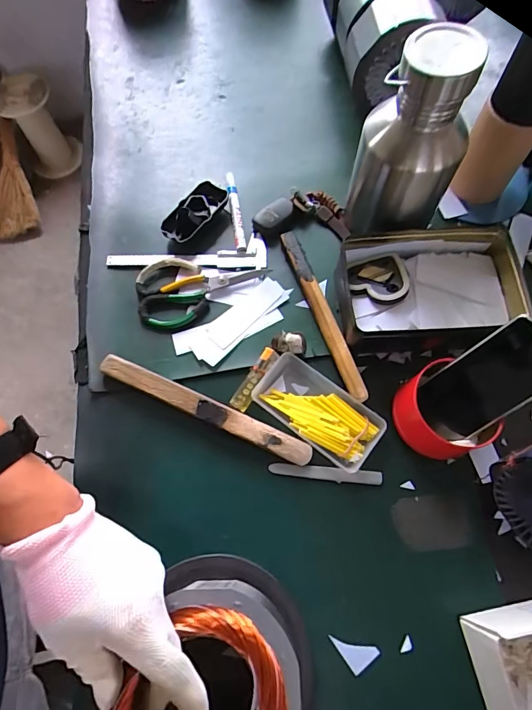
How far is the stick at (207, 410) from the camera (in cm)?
51.1
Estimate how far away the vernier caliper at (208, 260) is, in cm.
60.3
